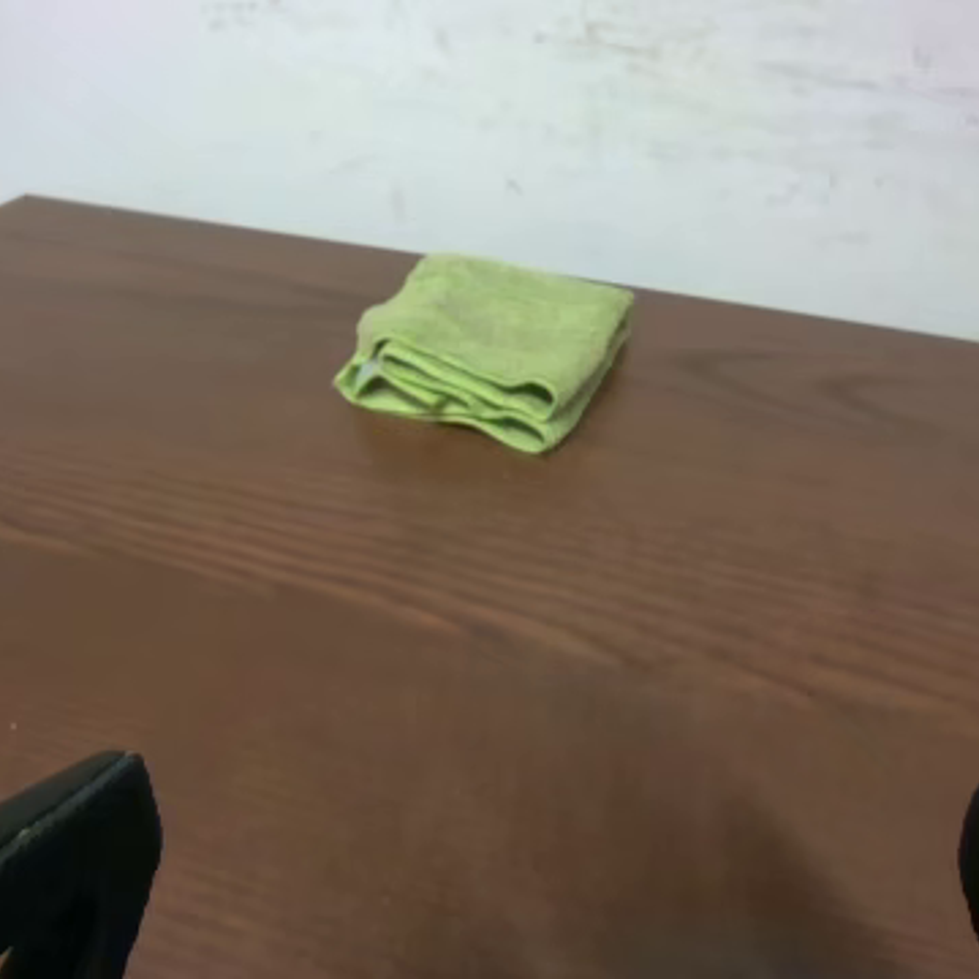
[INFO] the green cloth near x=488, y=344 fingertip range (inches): 15.1
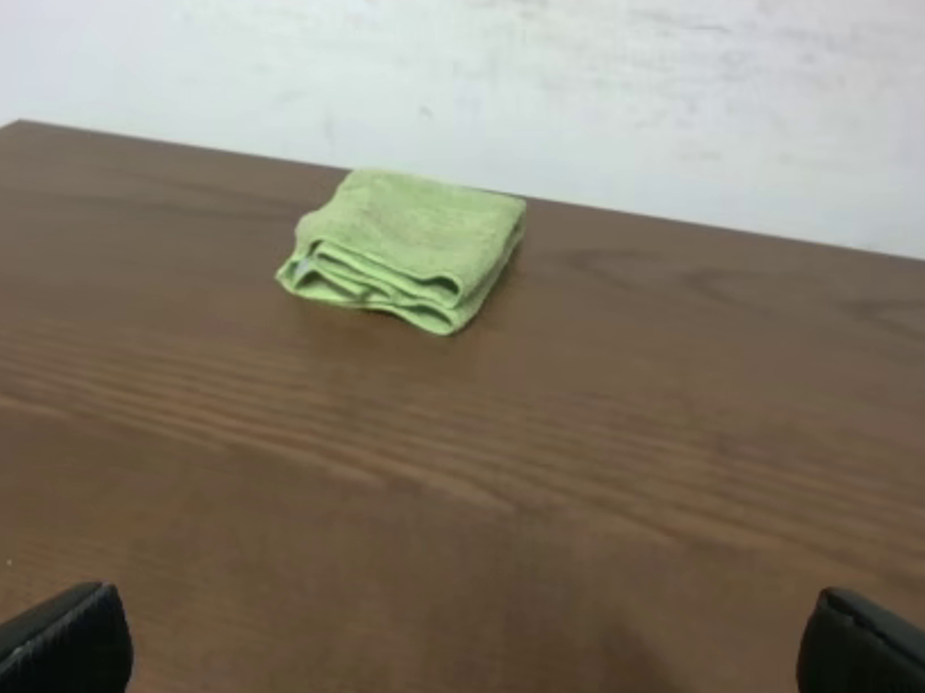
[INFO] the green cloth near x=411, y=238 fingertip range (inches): 15.5
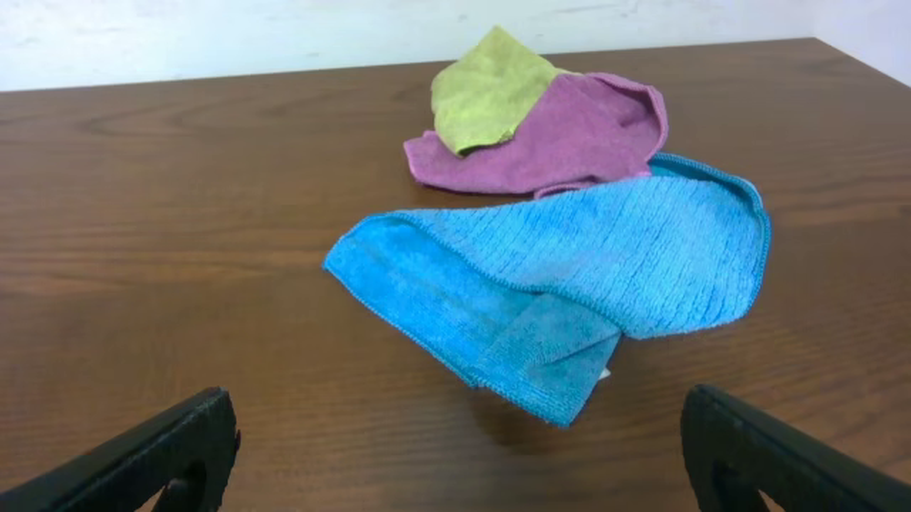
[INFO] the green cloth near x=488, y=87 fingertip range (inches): 15.3
